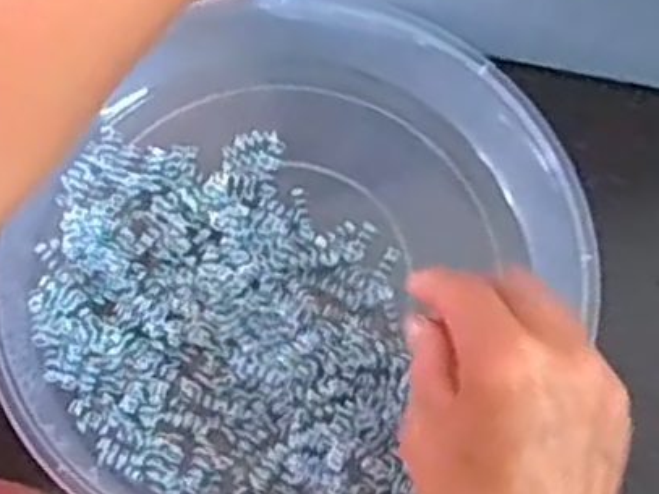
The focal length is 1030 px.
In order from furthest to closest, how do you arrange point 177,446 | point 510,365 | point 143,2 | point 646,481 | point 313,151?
point 646,481 > point 313,151 > point 177,446 > point 510,365 > point 143,2

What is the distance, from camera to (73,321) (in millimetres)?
413

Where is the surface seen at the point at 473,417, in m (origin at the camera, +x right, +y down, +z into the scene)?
(0.044, 0.052, 0.325)

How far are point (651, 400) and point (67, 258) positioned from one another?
0.395 meters

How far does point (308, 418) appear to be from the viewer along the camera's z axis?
0.406 metres

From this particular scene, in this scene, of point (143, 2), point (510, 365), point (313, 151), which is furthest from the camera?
point (313, 151)

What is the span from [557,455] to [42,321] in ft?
0.683

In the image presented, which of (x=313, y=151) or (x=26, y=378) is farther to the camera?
(x=313, y=151)

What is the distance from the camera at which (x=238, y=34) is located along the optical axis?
46.0 cm

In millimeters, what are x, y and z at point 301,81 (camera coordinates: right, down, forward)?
(-13, -75, 469)

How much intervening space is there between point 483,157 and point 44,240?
0.190 meters

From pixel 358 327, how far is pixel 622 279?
0.300 metres

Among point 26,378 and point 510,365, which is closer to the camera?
point 510,365

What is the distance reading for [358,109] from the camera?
47.7 centimetres

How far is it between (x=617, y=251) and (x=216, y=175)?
323mm

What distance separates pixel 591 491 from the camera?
0.327 m

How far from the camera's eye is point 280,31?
45.8 centimetres

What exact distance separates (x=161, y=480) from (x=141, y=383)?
0.128 ft

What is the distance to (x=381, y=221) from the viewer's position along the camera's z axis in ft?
1.447

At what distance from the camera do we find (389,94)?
1.512 feet

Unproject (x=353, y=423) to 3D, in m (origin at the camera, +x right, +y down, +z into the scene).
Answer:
(0.009, 0.069, 0.406)

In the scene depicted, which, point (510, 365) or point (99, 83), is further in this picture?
point (510, 365)

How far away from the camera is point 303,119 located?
1.562 feet
